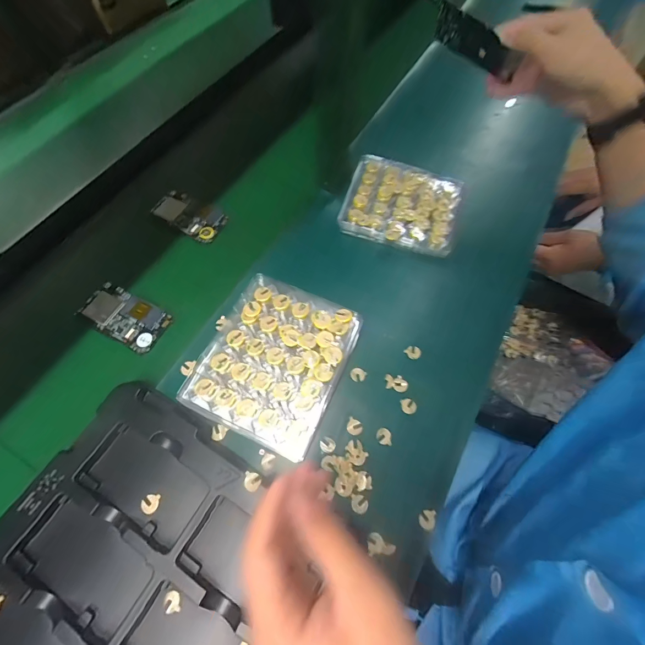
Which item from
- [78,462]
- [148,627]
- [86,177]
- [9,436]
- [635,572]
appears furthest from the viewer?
[86,177]

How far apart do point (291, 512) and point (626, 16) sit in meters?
2.073

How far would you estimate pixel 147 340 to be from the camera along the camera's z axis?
44.3 cm

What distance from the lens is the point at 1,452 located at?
405mm

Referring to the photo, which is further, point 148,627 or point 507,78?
point 507,78

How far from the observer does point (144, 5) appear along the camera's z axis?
0.781 meters

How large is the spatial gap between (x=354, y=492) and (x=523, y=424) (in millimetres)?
322

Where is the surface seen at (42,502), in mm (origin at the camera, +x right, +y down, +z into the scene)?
(-290, 186, 341)

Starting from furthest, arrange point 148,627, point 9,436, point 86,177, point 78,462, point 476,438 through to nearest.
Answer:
point 86,177 → point 476,438 → point 9,436 → point 78,462 → point 148,627

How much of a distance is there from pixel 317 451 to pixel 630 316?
1.349ft

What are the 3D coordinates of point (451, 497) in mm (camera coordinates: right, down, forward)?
(186, 252, 474)

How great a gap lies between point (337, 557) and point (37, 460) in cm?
43.2

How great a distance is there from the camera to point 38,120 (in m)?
0.745

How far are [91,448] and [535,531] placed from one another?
1.472 ft

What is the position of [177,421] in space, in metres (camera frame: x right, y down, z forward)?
(-0.166, 0.113, 0.378)

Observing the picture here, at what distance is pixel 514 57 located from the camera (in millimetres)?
401

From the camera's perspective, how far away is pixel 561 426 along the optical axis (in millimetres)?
330

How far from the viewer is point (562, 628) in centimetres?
20.7

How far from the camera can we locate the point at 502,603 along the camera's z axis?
0.279m

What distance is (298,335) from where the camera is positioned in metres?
0.375

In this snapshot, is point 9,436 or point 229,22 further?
point 229,22

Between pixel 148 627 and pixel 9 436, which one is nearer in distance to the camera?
pixel 148 627

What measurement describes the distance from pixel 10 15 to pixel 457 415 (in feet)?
3.538
